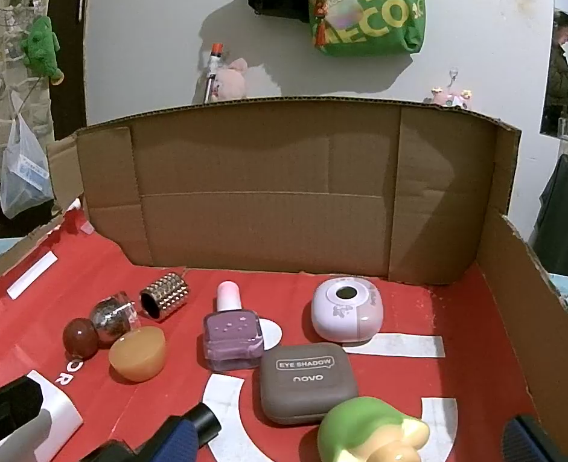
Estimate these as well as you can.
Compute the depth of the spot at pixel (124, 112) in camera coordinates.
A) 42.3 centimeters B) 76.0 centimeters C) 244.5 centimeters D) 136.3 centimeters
D
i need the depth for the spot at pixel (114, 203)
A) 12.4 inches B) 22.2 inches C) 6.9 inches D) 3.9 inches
A
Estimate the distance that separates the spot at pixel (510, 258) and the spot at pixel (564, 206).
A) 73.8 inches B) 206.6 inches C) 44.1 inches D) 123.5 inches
C
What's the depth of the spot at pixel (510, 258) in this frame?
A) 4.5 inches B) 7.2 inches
B
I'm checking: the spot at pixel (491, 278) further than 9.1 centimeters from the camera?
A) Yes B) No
A
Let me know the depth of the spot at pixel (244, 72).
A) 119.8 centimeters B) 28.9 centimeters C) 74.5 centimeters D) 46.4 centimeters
A
